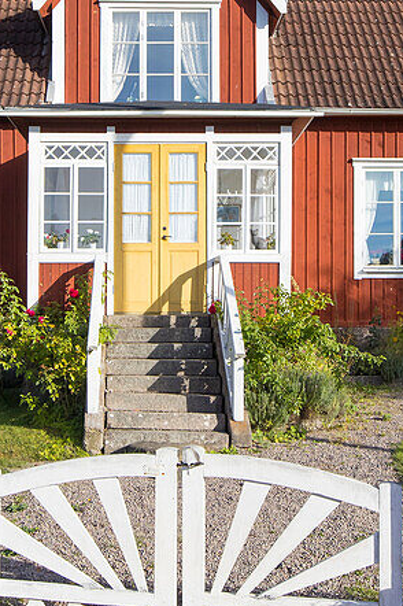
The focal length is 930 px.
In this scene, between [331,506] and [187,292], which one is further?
[187,292]

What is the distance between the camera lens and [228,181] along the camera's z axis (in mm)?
13793

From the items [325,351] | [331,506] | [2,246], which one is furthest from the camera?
[2,246]

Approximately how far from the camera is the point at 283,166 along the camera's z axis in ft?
44.4

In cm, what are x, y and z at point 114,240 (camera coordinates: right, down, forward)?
(-127, -93, 1363)

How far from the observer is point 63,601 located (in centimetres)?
542

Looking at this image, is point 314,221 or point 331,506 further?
point 314,221

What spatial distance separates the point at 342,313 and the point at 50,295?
4.61 meters

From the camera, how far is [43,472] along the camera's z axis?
5394mm

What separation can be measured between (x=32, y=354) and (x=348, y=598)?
6480mm

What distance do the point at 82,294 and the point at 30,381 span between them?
1422 mm

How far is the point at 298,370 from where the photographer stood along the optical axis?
11428 millimetres

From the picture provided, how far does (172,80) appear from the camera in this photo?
1434cm

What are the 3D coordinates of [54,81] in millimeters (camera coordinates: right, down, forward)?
(-2320, -3470, 14286)

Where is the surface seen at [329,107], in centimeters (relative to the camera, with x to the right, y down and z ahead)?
(202, -306, 1438)

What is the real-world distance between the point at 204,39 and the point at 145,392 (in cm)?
605

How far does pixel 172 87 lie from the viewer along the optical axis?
14334mm

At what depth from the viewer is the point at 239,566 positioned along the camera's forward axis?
698 centimetres

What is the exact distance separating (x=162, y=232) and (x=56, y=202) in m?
1.62

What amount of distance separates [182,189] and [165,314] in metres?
1.87

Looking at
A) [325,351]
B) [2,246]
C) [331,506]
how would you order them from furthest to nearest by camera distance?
[2,246], [325,351], [331,506]

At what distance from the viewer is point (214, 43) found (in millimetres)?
14306
